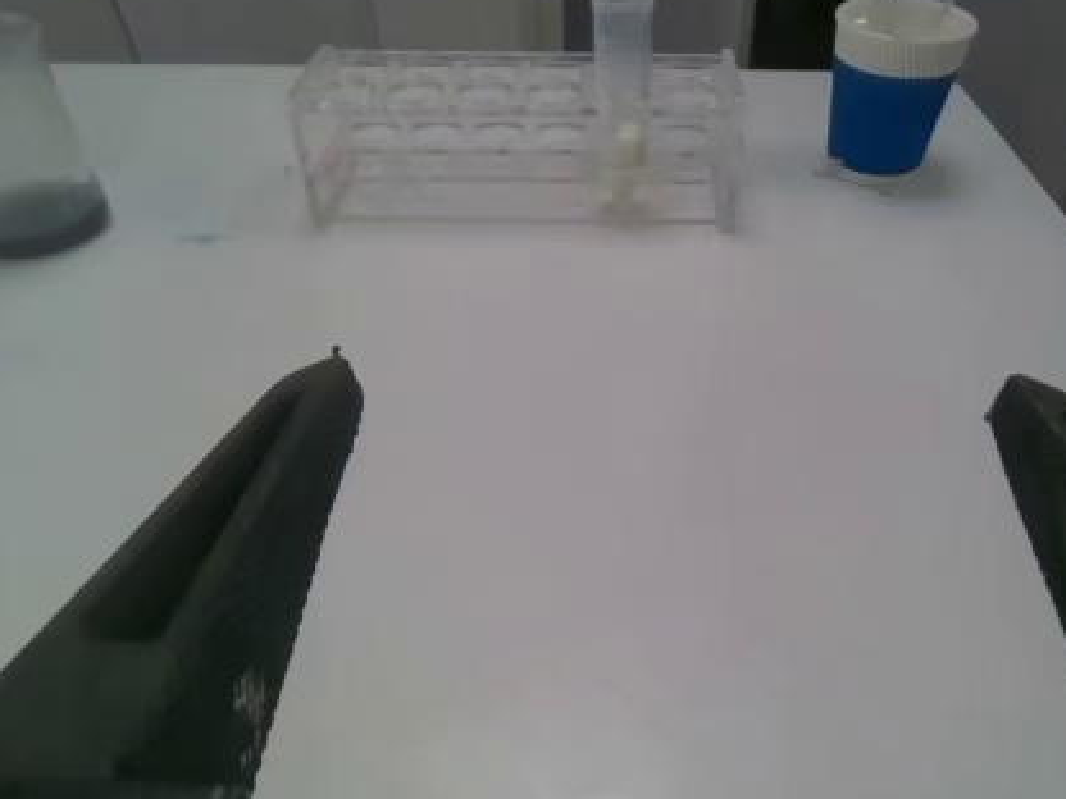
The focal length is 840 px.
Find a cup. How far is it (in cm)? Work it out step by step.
Position in the image: (905, 34)
Edge pixels: (834, 85), (947, 92)
Size in the image = √((947 - 834)² + (92 - 85)²) = 113 px
Physical size ≈ 6.3 cm
Depth = focal length · physical size / size in the image = 840 · 6.3 / 113 = 46.8 cm
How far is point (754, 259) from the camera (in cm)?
44.7
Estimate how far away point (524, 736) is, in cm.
25.6
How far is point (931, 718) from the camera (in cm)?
26.0
